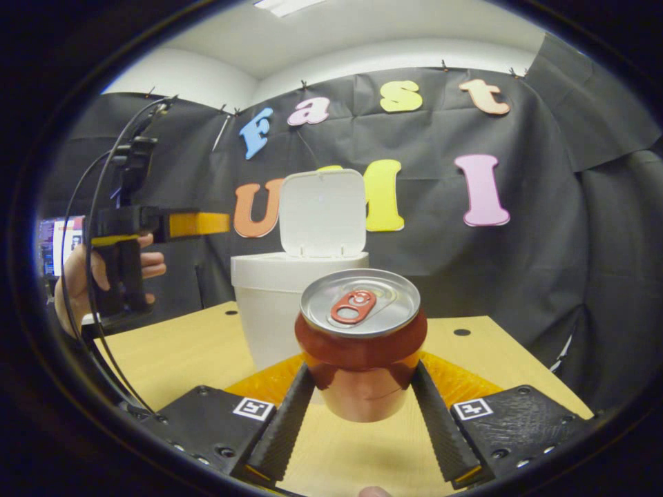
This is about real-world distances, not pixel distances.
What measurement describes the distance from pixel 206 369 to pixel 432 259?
79.0cm

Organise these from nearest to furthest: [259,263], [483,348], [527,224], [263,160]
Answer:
[259,263]
[483,348]
[527,224]
[263,160]

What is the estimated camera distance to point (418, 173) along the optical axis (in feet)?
2.36

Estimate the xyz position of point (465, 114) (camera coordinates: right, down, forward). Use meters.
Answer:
(0.503, -0.636, 0.606)

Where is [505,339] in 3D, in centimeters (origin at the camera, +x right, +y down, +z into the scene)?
(48.5, 29.8, 42.7)

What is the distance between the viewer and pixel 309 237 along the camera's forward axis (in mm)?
496

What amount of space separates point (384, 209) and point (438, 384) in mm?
743

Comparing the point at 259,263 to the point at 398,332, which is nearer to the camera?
the point at 398,332

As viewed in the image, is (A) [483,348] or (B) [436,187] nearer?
(A) [483,348]

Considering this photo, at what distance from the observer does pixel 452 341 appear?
0.51 metres

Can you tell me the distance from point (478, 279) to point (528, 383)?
47.1cm

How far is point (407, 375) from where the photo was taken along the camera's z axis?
9.3 centimetres

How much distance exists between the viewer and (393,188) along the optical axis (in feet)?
2.48

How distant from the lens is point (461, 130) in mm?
627

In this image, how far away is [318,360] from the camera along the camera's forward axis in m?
0.09

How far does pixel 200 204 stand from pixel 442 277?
1.37 metres

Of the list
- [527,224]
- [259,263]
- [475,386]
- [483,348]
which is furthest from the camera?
[527,224]

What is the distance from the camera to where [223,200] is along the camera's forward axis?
1.11m

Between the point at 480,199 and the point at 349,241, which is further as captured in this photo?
the point at 480,199

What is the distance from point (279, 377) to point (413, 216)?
73.1 cm

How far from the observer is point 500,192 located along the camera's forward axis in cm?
56.4

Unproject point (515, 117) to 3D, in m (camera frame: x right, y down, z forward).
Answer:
(0.683, -0.615, 0.475)

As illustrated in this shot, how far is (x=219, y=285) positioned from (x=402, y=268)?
965 millimetres
